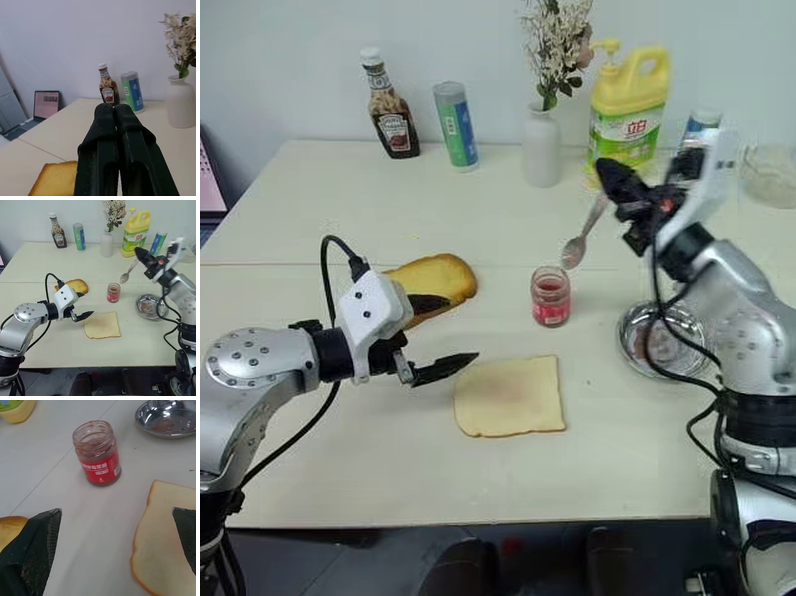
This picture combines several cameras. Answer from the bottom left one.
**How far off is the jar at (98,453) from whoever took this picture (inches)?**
7.9 inches

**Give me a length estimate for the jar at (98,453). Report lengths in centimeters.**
9.0 centimeters

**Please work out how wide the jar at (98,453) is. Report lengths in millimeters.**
53 millimeters

